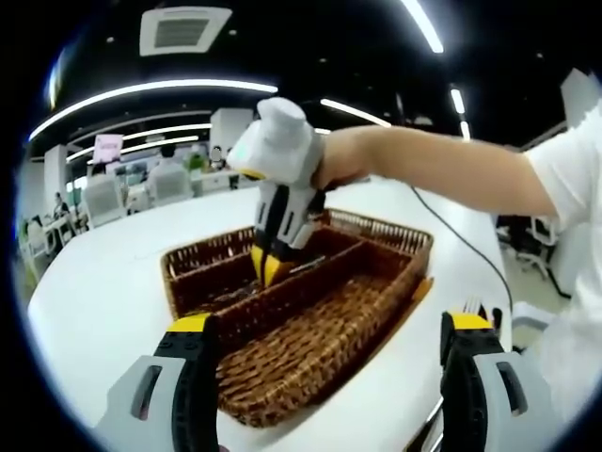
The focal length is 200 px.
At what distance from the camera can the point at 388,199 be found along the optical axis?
2.878 ft

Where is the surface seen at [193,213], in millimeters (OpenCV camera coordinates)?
(-521, -77, 699)

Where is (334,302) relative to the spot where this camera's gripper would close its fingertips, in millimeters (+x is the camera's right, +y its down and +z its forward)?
(21, 35, 107)

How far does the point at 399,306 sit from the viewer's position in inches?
8.05

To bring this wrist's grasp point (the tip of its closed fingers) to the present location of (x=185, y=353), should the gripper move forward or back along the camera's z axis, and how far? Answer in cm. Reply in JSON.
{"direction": "back", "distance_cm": 6.6}

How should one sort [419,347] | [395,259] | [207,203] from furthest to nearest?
1. [207,203]
2. [395,259]
3. [419,347]

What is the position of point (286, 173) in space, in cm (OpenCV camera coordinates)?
(-3.2, -5.5, 18.3)

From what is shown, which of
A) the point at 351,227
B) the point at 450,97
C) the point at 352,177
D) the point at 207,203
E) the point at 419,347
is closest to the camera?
the point at 419,347

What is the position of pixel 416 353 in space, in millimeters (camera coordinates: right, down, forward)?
(92, 116, 148)

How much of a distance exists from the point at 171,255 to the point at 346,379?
28.4 centimetres

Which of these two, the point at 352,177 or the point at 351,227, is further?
the point at 351,227

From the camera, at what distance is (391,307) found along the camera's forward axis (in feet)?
0.60

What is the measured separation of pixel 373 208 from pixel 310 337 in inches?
23.20

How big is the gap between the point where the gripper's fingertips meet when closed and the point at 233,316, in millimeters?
91

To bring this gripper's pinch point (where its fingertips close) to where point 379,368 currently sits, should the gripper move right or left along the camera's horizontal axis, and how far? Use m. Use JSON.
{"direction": "right", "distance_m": 0.055}

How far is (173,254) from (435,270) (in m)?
0.42

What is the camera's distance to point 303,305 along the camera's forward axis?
22.1cm

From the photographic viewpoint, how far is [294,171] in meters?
0.18

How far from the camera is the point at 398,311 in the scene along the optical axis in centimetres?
20.5

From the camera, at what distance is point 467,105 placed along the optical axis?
228.8 centimetres

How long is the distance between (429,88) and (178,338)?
399.3 cm

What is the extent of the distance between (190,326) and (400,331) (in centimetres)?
19.0

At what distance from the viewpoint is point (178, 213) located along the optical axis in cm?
72.7

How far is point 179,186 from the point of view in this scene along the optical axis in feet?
5.53

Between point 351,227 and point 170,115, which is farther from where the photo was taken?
point 170,115

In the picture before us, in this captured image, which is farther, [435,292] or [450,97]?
[450,97]

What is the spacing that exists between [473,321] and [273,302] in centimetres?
17.7
